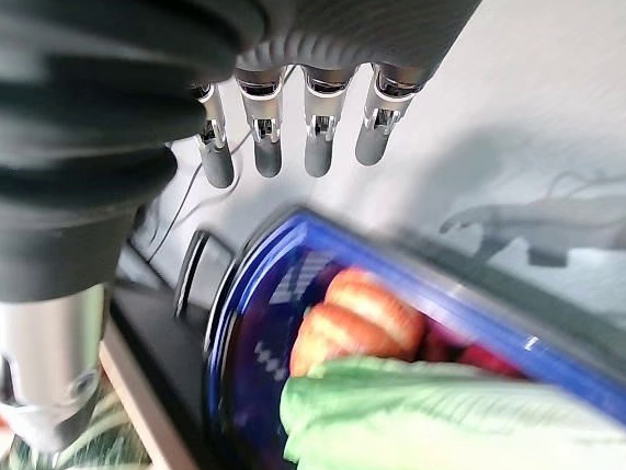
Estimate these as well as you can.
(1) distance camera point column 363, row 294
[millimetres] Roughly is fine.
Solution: ~398 millimetres.
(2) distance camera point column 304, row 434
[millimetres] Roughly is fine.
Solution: ~316 millimetres.
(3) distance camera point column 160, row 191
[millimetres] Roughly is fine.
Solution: ~66 millimetres.
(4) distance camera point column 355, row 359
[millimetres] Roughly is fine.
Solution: ~370 millimetres.
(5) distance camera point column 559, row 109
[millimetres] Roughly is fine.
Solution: ~563 millimetres.
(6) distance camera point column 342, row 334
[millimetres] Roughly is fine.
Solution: ~388 millimetres.
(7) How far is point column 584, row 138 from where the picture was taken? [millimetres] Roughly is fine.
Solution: ~544 millimetres.
